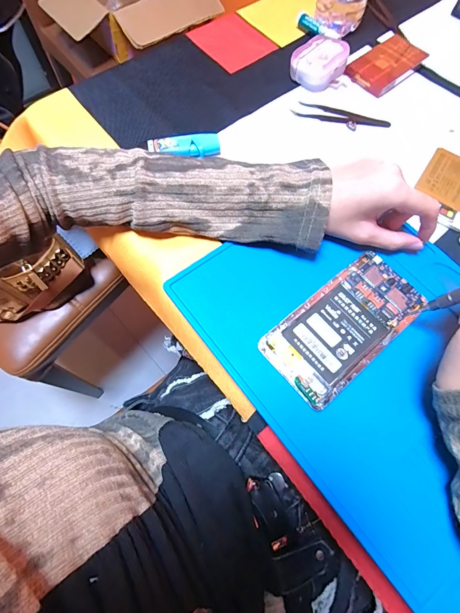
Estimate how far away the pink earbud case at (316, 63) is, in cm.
38.5
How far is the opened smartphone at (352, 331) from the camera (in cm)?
26.7
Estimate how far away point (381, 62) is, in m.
0.391
